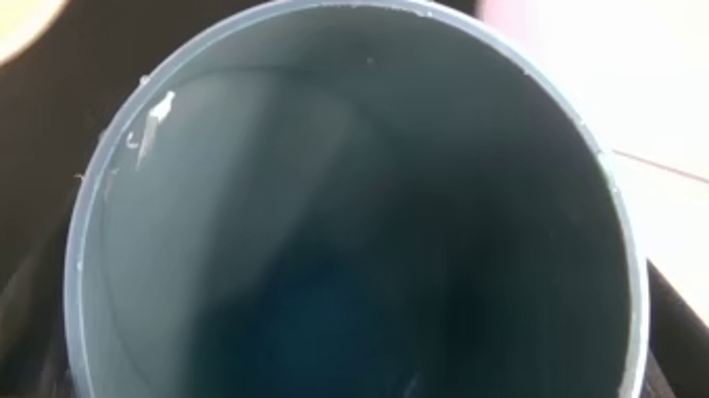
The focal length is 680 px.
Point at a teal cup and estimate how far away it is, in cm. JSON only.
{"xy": [355, 263], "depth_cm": 12.9}
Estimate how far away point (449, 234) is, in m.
0.118
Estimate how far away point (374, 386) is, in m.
0.126
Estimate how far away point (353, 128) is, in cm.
11.2
